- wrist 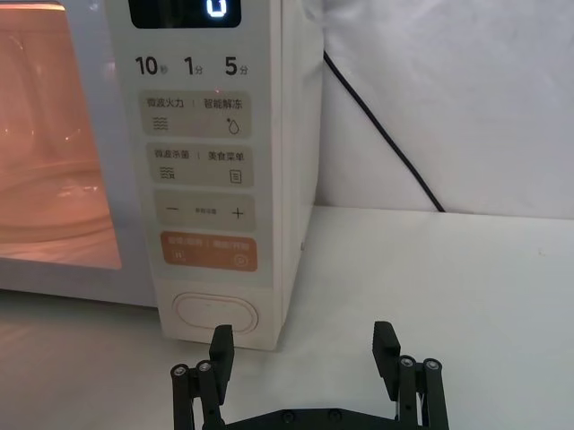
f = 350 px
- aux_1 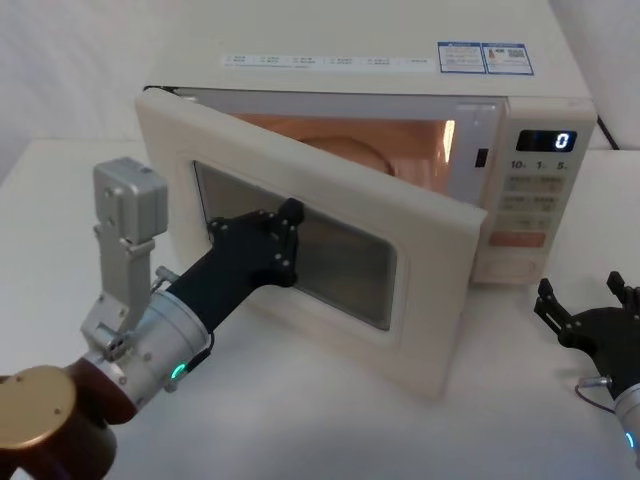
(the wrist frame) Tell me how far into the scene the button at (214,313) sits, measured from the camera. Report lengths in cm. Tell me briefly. It's 23.0 centimetres away.
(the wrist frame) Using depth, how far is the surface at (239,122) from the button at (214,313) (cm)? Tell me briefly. About 12.6 centimetres.
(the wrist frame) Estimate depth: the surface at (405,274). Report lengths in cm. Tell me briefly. It's about 34.7 centimetres away.
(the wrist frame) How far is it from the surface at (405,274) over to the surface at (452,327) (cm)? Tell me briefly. They're about 7.5 centimetres apart.
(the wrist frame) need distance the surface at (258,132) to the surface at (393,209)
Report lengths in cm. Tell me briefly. Roughly 35.3 centimetres.
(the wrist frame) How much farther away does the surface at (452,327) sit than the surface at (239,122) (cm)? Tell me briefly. Roughly 10.7 centimetres farther from the camera.
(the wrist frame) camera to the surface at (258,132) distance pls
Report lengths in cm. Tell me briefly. Roughly 17.5 centimetres.
